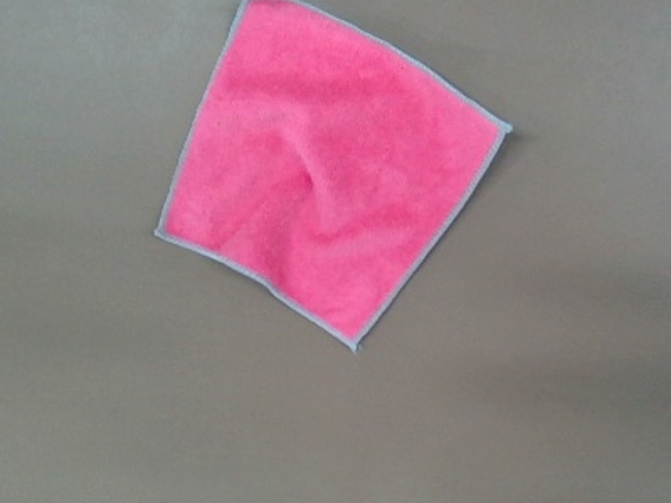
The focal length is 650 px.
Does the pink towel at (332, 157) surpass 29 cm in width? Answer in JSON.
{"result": false}
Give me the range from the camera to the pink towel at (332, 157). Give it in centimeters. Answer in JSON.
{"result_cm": 53.6}
